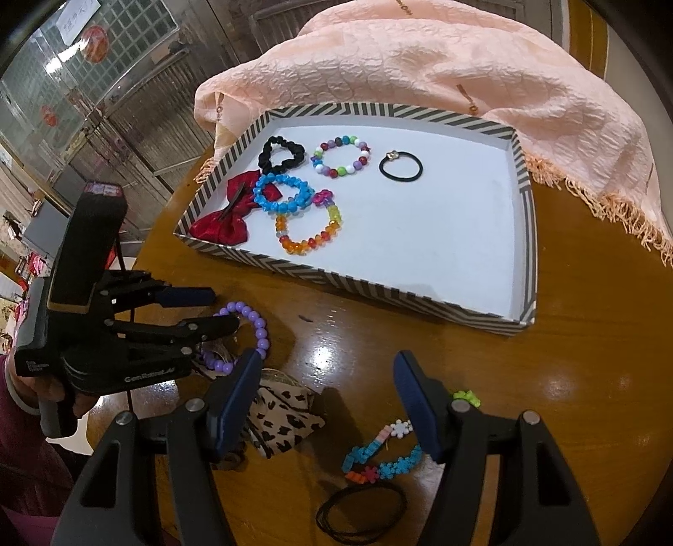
In this photo, of point 282,177 and point 145,237, the one closer to the camera is point 282,177.
A string stretched from point 241,80 to point 353,98 would measure 17.2 centimeters.
The real-world distance between point 479,325 and point 145,237 is approximately 216.1 centimeters.
Point 479,325 sits 15.1 centimeters from the camera.
The actual distance between point 196,417 and point 282,177 is close to 25.5 centimeters.
The camera is separated from point 353,98 by 27.5 centimeters.
Of point 213,313 and point 241,80, the one in front from the camera's view is point 213,313.
Along the camera's viewing axis, point 196,417 is 6.7 centimeters out.
